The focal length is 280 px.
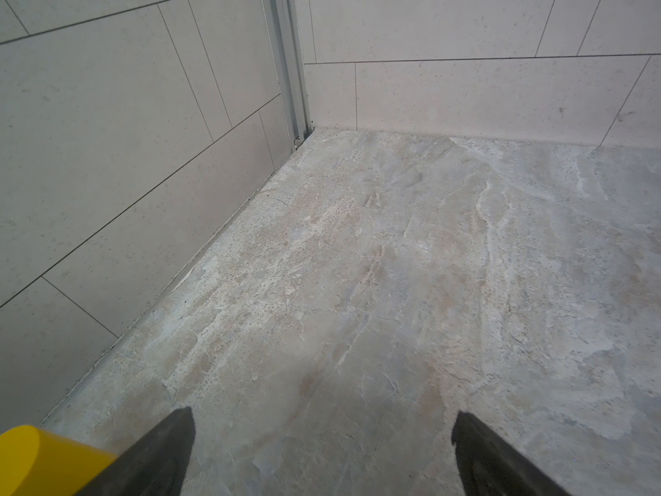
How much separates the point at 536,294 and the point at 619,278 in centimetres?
6.0

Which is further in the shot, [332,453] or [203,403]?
[203,403]

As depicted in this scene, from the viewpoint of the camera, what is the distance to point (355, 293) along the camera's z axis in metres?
0.214

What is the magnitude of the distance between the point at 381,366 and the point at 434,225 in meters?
0.137

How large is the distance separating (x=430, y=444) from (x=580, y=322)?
0.413 feet

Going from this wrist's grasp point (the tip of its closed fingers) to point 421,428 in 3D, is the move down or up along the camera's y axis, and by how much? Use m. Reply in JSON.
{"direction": "down", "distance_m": 0.037}

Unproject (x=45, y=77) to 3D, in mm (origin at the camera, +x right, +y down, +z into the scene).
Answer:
(-192, -107, 187)

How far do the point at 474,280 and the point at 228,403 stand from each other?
19.1cm

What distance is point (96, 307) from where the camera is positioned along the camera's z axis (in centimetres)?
23.9

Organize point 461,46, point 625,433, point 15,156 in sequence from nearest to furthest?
point 625,433 < point 15,156 < point 461,46

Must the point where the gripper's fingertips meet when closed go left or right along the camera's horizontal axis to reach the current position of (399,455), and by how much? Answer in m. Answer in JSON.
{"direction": "right", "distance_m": 0.039}

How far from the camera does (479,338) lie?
17.9 cm

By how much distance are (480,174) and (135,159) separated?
34.0 centimetres

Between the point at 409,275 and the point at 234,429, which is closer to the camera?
the point at 234,429

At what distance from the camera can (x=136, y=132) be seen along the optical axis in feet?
0.808

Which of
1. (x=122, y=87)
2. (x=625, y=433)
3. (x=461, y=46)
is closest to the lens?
(x=625, y=433)

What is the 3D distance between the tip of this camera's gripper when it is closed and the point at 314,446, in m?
0.073

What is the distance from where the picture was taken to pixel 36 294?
0.660 feet

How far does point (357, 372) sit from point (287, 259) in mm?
113

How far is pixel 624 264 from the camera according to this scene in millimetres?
205

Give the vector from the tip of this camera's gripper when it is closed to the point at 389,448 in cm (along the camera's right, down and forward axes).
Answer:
(3.5, 4.5, 5.2)

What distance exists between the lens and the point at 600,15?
0.928 ft

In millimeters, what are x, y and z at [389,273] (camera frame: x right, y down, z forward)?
(48, 20, 224)

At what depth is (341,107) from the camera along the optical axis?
432 mm

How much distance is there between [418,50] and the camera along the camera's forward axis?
0.351m

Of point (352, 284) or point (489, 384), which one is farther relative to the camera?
point (352, 284)

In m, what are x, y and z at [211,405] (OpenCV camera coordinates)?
(-0.075, 0.093, 0.168)
